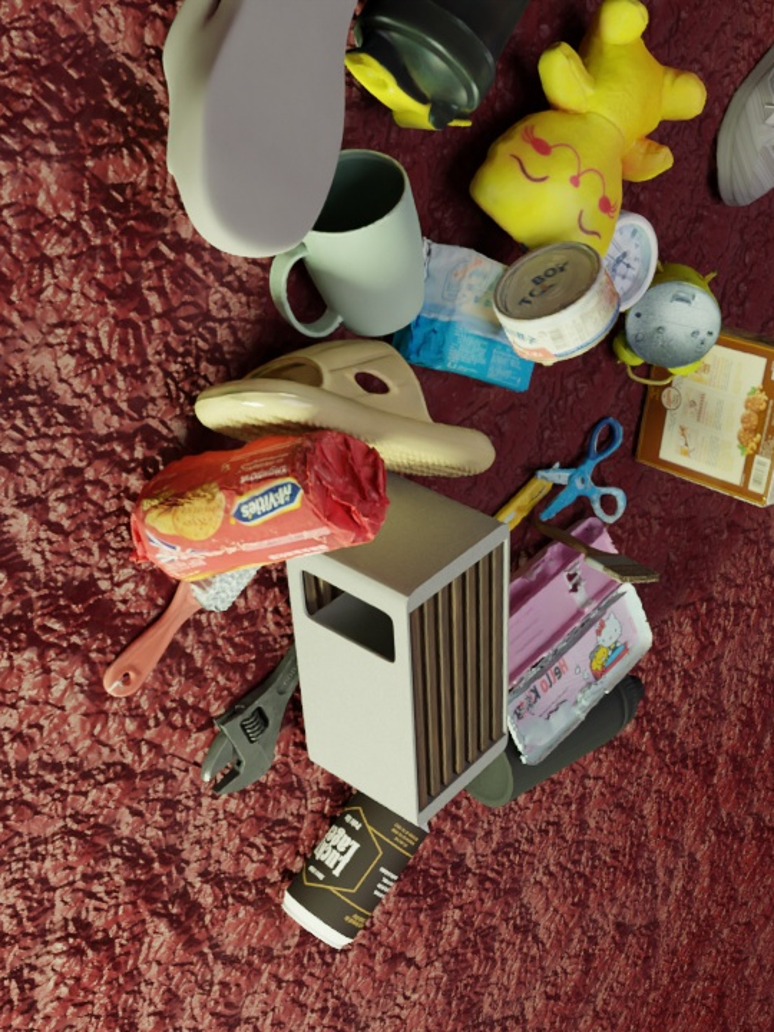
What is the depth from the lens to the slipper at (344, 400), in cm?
92.0
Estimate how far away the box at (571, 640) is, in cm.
119.0
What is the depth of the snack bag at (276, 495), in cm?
84.3
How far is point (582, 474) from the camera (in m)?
1.18
